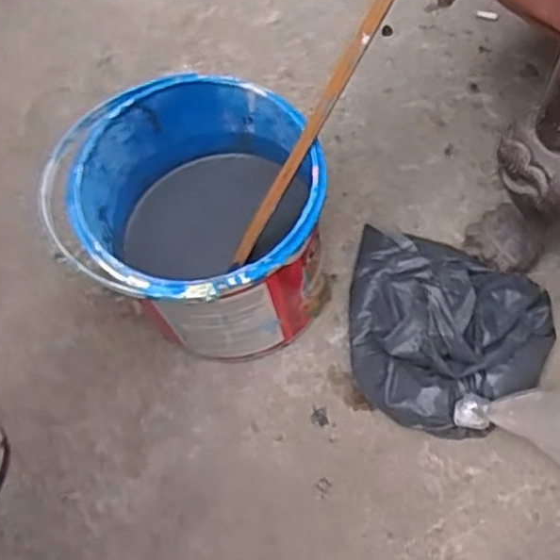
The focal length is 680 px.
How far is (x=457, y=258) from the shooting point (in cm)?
62.6

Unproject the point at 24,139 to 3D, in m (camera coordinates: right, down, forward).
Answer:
(-0.274, -0.157, 0.791)

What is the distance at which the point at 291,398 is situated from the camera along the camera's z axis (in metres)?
0.637

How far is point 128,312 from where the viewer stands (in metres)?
0.695

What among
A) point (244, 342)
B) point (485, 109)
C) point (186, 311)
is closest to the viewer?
point (186, 311)

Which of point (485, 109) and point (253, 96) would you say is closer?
point (253, 96)

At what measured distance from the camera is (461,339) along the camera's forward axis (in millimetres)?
542

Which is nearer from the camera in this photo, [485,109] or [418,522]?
[418,522]

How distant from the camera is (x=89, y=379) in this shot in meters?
0.673

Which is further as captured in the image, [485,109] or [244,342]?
[485,109]

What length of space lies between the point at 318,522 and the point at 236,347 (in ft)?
0.536

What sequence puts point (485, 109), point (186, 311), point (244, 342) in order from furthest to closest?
1. point (485, 109)
2. point (244, 342)
3. point (186, 311)

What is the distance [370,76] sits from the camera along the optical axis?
0.765 meters

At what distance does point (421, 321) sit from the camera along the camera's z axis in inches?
21.78

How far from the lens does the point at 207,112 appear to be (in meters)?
0.588

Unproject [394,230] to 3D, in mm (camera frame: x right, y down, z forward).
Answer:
(119, -51, 689)

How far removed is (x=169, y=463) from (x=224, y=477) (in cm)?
5.1

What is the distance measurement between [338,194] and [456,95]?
7.15 inches

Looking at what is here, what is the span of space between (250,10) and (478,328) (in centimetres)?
49.7

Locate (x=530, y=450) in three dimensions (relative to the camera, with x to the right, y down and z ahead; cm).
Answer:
(22.0, 14.9, 58.3)

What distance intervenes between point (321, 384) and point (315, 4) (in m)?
0.479

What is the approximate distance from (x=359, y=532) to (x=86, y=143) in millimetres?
383

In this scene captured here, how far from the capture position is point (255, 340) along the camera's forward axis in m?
0.611
